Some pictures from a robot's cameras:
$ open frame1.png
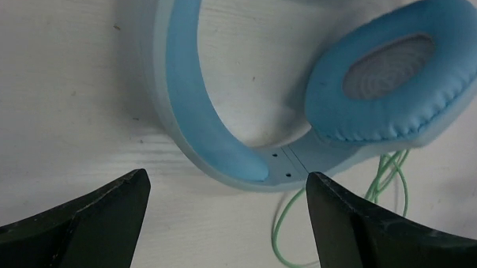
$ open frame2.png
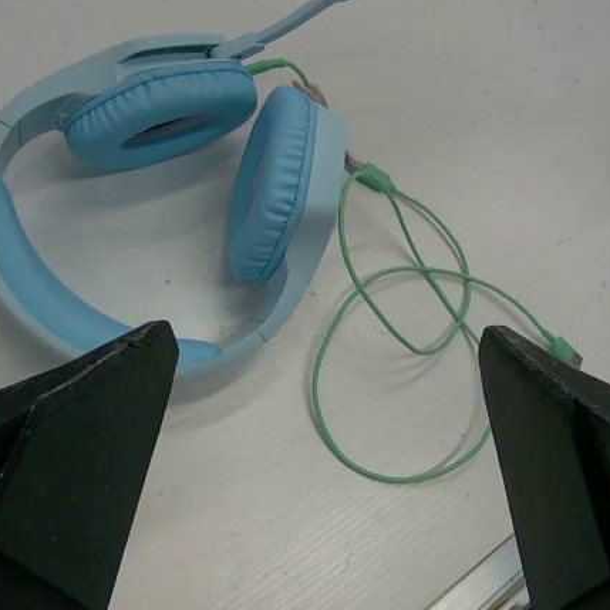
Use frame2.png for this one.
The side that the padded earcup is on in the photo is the left.
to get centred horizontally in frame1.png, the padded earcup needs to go left.
